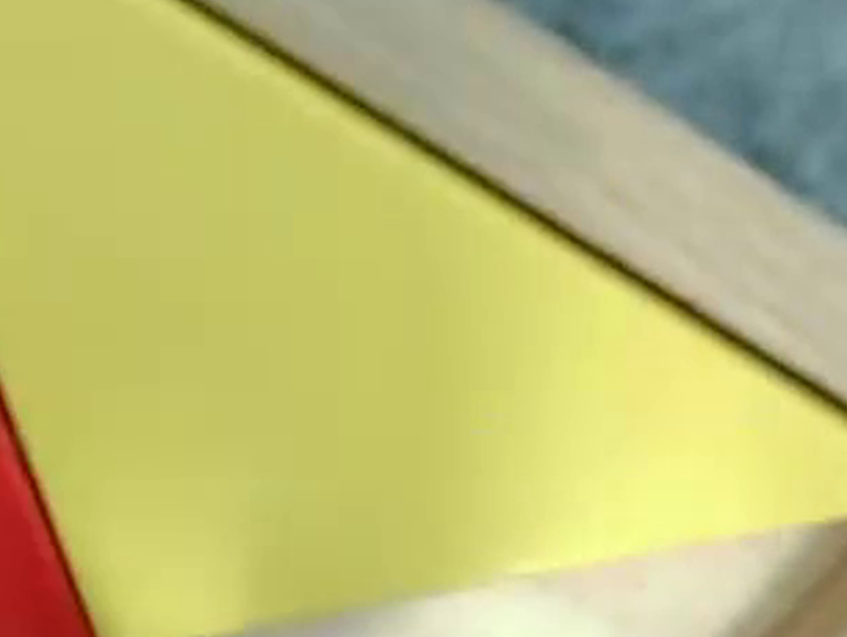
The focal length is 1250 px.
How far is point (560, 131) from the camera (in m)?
0.086
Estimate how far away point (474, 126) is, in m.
0.086
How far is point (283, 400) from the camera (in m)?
0.095
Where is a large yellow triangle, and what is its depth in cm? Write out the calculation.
Location: (314, 380)
Endpoints: (86, 596), (378, 125)
Apparent size = sqrt((378 - 86)^2 + (596 - 125)^2) = 554 px
Real size: about 4.5 cm
Distance = focal length * real size / apparent size = 1250 * 4.5 / 554 = 10.2 cm
